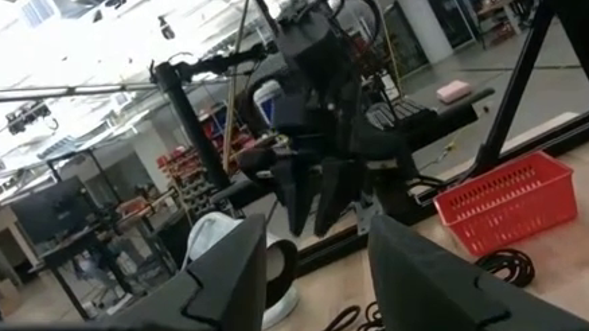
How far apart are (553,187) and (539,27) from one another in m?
0.289

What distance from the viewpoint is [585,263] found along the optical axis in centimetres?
42.6

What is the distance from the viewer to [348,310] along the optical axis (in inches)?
21.82

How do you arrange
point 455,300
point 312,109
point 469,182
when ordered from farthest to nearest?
1. point 469,182
2. point 312,109
3. point 455,300

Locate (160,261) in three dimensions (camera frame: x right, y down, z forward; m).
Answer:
(-1.206, 0.863, 3.882)

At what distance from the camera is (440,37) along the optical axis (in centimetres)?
438.9

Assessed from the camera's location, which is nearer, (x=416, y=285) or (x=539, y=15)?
(x=416, y=285)

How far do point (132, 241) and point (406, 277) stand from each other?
13.433 feet

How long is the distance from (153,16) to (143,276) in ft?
8.238

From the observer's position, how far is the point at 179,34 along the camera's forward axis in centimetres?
429.8

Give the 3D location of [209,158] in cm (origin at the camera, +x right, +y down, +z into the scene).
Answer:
(-21.8, -1.9, 110.2)

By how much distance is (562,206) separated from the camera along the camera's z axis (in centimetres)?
50.3

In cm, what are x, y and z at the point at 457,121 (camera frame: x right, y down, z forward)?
(39.4, -10.6, 106.5)

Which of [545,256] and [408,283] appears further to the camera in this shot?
[545,256]

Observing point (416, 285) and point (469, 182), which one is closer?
point (416, 285)

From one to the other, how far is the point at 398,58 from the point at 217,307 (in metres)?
4.532

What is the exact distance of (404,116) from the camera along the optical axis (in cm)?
105.7

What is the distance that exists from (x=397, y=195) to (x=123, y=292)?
358.7 cm

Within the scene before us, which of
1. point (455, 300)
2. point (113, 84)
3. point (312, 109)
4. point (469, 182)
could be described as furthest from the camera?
point (113, 84)

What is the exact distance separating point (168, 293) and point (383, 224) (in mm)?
53

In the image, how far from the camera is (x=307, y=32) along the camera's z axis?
0.451 meters

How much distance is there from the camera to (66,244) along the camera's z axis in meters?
3.402

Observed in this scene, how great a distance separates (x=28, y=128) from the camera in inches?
167.82
